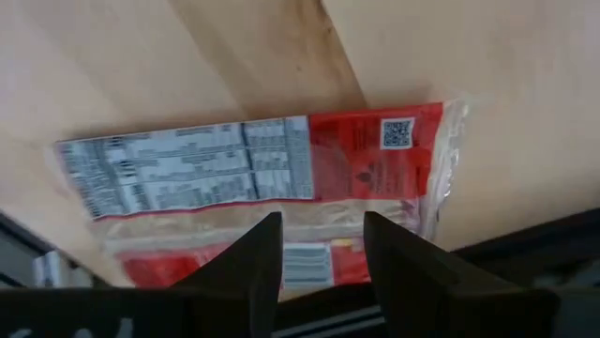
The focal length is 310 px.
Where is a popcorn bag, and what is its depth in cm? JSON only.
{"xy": [178, 187], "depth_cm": 13.2}
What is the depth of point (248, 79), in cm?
11.6
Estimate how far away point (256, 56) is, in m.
0.110
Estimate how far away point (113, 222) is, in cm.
14.5
